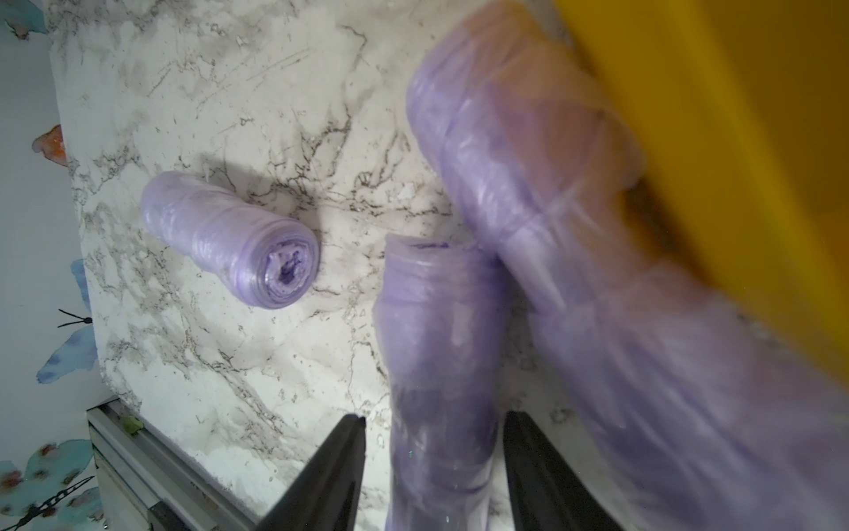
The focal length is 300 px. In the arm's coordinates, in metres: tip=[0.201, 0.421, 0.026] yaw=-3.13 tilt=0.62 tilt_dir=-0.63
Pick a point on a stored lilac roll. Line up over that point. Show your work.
Stored lilac roll: at (246, 244)
Spot straight below the gripper: (428, 433)
Gap right in the image ≈ -0.068 m
Gap up in the image ≈ 0.055 m
Image right, in the arm's axes = (cos(yaw), sin(yaw)) = (cos(-3.13), sin(-3.13)) = (-1.000, -0.012)
Image up, in the arm's axes = (-sin(yaw), cos(yaw)) = (0.012, -1.000)
Move = gap right × image right + gap up × image up = -0.068 × (-1.000, -0.012) + 0.055 × (0.012, -1.000) = (0.069, -0.054) m
Goal = tip + move = (0.201, 0.421) + (0.069, -0.054) = (0.270, 0.367) m
Distance to move = √(0.069² + (-0.054)²) = 0.088 m
Lined up before moving (within 0.02 m)? 0.088 ≥ 0.02, so no
